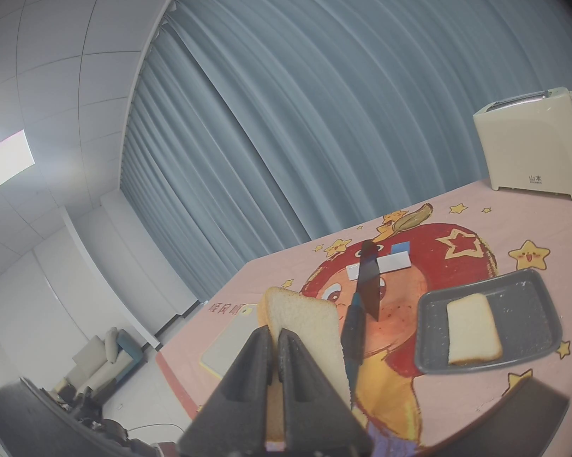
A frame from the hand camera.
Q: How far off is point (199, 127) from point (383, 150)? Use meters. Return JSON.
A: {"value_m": 1.30}
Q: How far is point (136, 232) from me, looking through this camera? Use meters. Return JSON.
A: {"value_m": 2.82}
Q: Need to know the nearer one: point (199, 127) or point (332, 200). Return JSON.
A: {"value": "point (332, 200)"}
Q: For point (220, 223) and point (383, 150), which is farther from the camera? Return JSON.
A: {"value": "point (220, 223)"}
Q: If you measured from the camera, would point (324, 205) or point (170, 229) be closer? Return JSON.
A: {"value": "point (324, 205)"}
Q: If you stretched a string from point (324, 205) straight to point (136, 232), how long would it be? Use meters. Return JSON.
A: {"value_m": 3.50}
